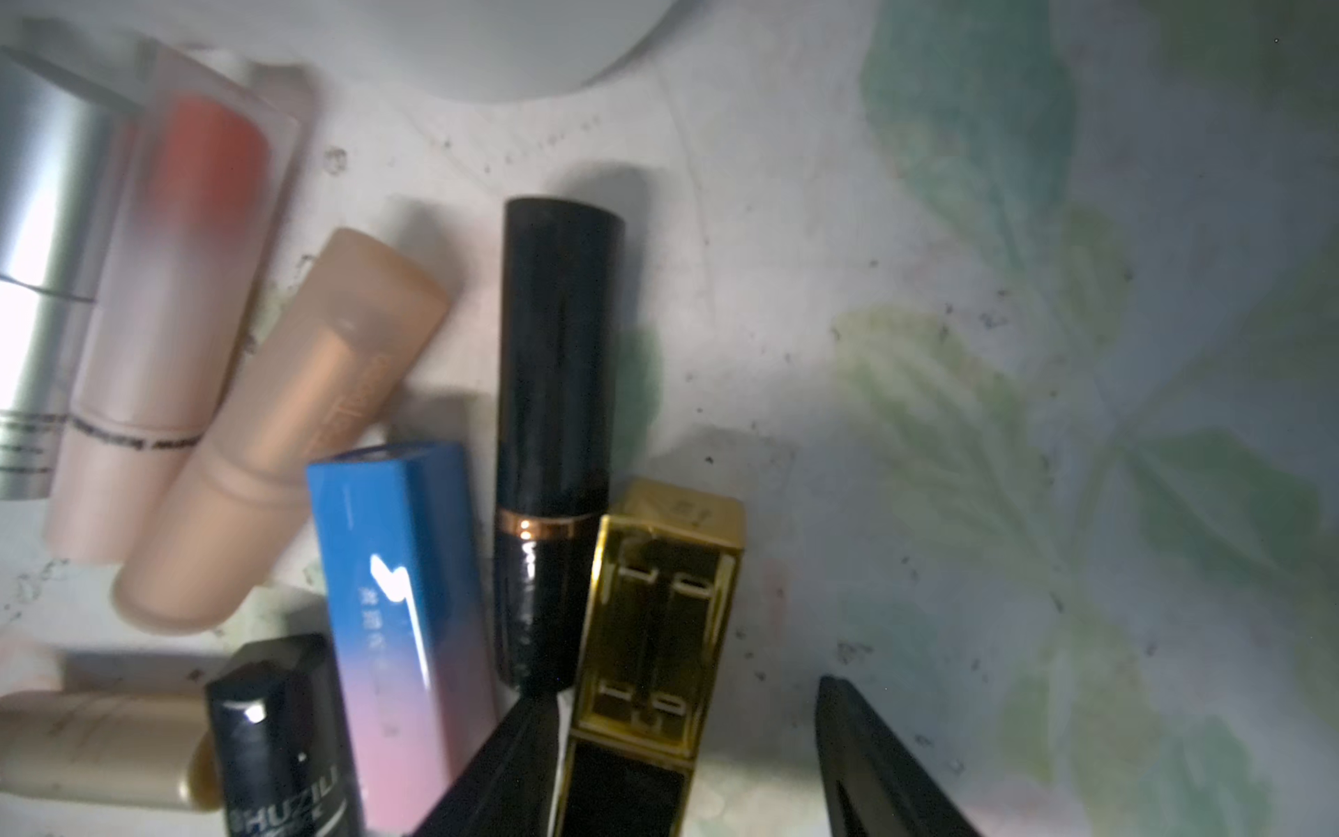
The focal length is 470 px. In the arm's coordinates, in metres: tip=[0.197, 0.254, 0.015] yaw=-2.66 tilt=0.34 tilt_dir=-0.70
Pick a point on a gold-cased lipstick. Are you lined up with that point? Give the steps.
Gold-cased lipstick: at (657, 580)
Where the gripper would land: (678, 702)
Error right in the picture ≈ -0.002 m
Error up in the picture ≈ 0.029 m
Picture right, in the arm's axes = (cos(yaw), sin(yaw)) = (cos(-2.66), sin(-2.66)) = (-0.886, -0.463)
Picture up, in the arm's axes = (-sin(yaw), cos(yaw)) = (0.463, -0.886)
Move = error right × picture right + error up × picture up = -0.002 × (-0.886, -0.463) + 0.029 × (0.463, -0.886) = (0.015, -0.025) m
New position = tip + move = (0.197, 0.254) + (0.015, -0.025) = (0.212, 0.229) m
Distance to move = √(0.015² + (-0.025)²) = 0.029 m
Lined up (within 0.02 m)? 0.029 ≥ 0.02, so no
